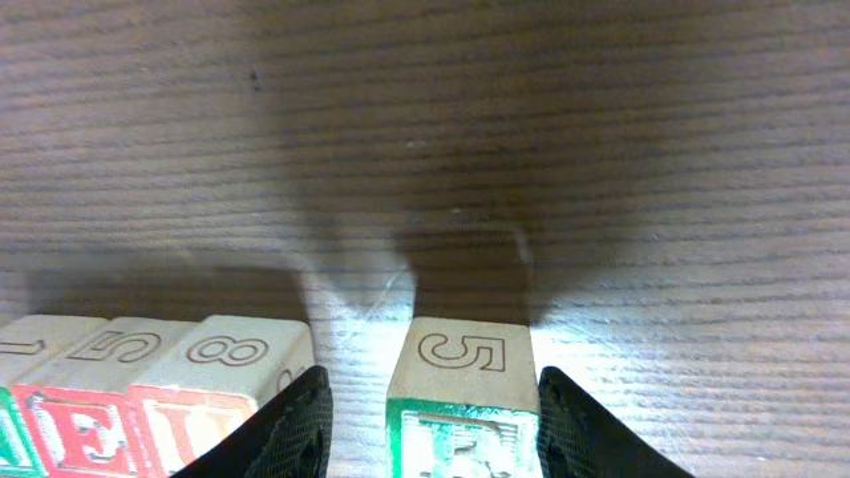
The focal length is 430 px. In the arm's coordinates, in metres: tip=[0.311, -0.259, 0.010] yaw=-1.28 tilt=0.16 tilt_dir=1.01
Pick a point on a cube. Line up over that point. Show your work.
Cube: pixel (461, 396)
Going straight down, the gripper lands at: (423, 392)
Error right in the picture ≈ 0.009 m
Error up in the picture ≈ 0.008 m
Picture right, in the arm's axes = (cos(yaw), sin(yaw)) = (cos(-1.28), sin(-1.28)) = (0.287, -0.958)
Picture up, in the arm's axes = (-sin(yaw), cos(yaw)) = (0.958, 0.287)
Move = error right × picture right + error up × picture up = 0.009 × (0.287, -0.958) + 0.008 × (0.958, 0.287) = (0.010, -0.006) m
Goal = tip + move = (0.311, -0.259) + (0.010, -0.006) = (0.321, -0.265) m
Length of the move = √(0.010² + (-0.006)²) = 0.012 m
Lined up before moving (within 0.02 m)? 0.012 < 0.02, so yes
